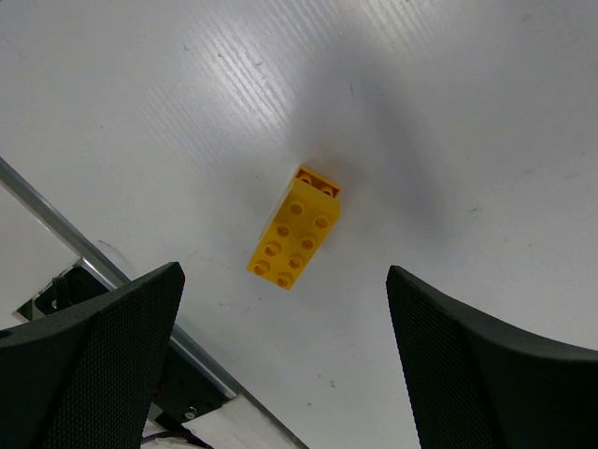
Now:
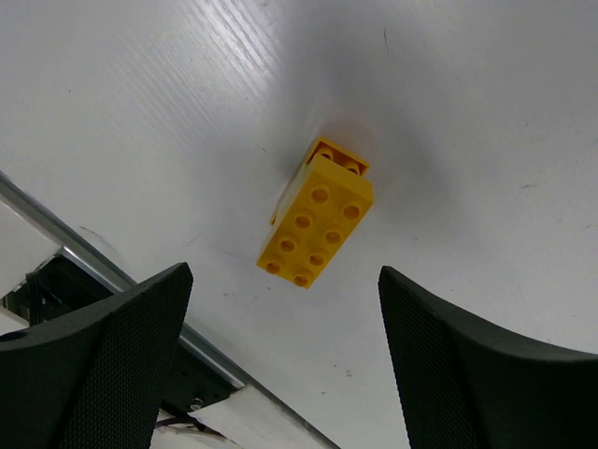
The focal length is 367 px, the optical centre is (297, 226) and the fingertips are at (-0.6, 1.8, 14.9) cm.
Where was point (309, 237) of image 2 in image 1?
[288, 243]
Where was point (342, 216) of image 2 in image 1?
[314, 226]
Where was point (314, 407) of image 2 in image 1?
[301, 419]
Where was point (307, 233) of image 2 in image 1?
[287, 240]
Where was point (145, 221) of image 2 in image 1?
[154, 236]
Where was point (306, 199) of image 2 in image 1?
[285, 213]
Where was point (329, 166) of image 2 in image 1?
[304, 187]
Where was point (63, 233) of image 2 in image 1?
[82, 247]
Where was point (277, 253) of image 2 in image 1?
[263, 257]
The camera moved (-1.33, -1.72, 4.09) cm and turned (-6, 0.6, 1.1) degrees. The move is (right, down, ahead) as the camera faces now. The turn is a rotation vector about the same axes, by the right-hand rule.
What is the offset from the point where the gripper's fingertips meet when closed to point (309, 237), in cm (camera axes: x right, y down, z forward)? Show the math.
Match in image 1: (288, 243)
Lens distortion: small
With the camera's turn undone = (288, 243) rotated by (6, -0.6, -1.1) degrees = (284, 205)
Disparity in y = 205 − 237 = -32 px
Pixels from centre = 205 − 226 = -21 px
Depth = (focal length × move down − pixels from centre × move ahead) ÷ disparity = (367 × (-1.72) − (-21) × 4.09) ÷ (-32) = (-631.24 − (-85.89)) ÷ (-32) = -545.35 ÷ (-32) = 17.0 cm
Right of the camera = (x − centre x) × depth ÷ focal length = (309 − 297) × 17.0 ÷ 367 = 0.6 cm
Down from the camera = (y − centre y) × depth ÷ focal length = (237 − 226) × 17.0 ÷ 367 = 0.5 cm
Offset = (right, down, depth) − fingertips = (0.6, 0.5, 17.0) − (-0.6, 1.8, 14.9) = (1.2, -1.3, 2.1) cm
Would the fingertips close on that exact spot? no
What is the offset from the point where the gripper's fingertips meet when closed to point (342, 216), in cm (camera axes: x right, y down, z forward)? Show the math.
Match in image 1: (314, 226)
Lens distortion: small
With the camera's turn undone = (314, 226) rotated by (6, -0.6, -1.1) degrees = (310, 187)
Disparity in x = 310 − 342 = -32 px
Pixels from centre = 310 − 297 = 13 px
Depth = (focal length × move right − pixels from centre × move ahead) ÷ disparity = (367 × (-1.33) − 13 × 4.09) ÷ (-32) = (-488.11 − 53.17) ÷ (-32) = -541.28 ÷ (-32) = 16.9 cm
Right of the camera = (x − centre x) × depth ÷ focal length = (342 − 297) × 16.9 ÷ 367 = 2.1 cm
Down from the camera = (y − centre y) × depth ÷ focal length = (216 − 226) × 16.9 ÷ 367 = -0.5 cm
Offset = (right, down, depth) − fingertips = (2.1, -0.5, 16.9) − (-0.6, 1.8, 14.9) = (2.7, -2.3, 2.0) cm
Would the fingertips close on that exact spot? no
